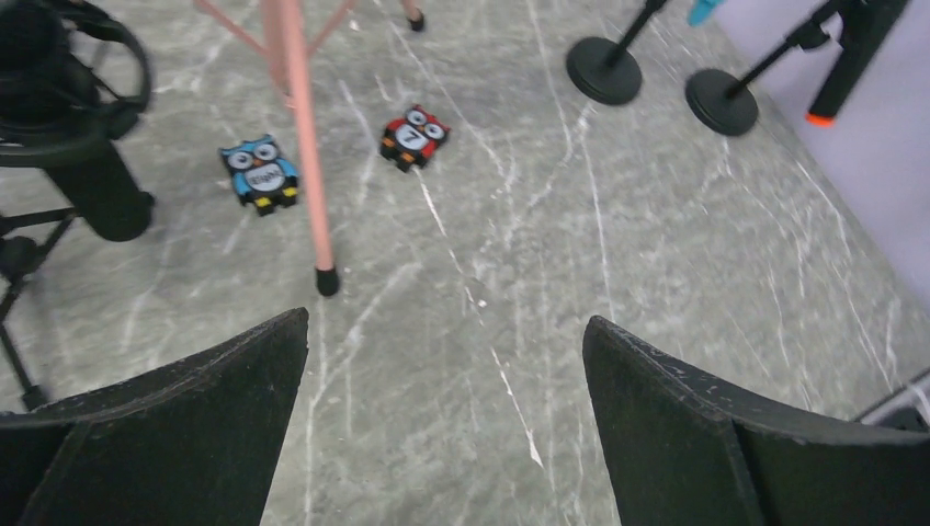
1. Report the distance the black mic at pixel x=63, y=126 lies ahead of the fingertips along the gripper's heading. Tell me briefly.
Estimated 0.101 metres.
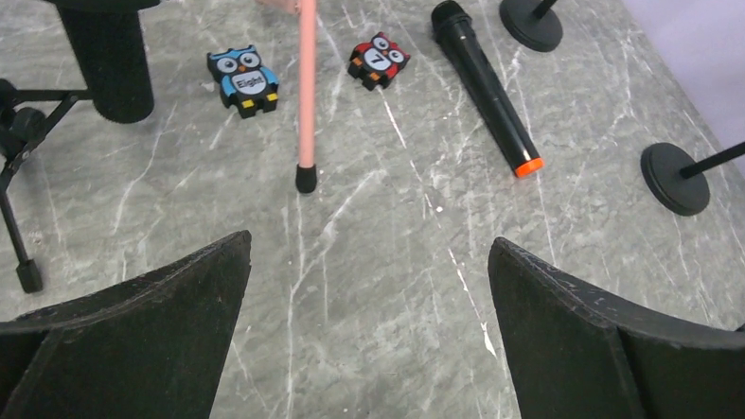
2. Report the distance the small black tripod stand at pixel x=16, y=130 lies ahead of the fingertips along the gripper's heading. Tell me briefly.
Estimated 0.111 metres.
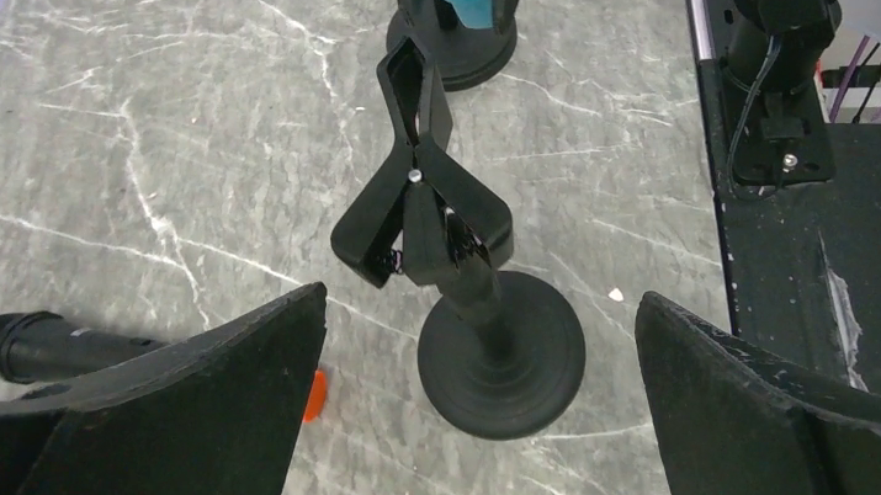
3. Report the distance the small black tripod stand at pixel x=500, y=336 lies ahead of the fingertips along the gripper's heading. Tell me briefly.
Estimated 0.072 metres.
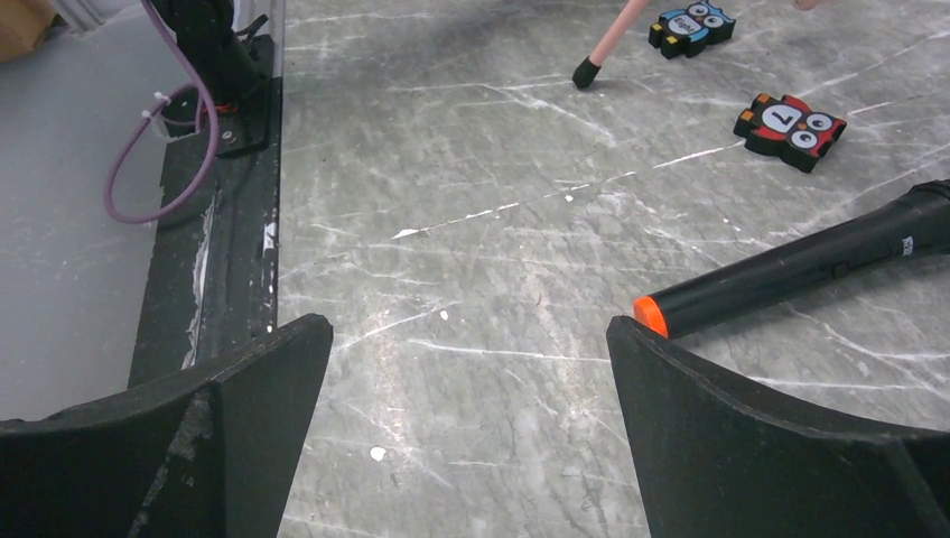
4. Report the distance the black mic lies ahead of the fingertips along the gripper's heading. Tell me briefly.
Estimated 0.133 metres.
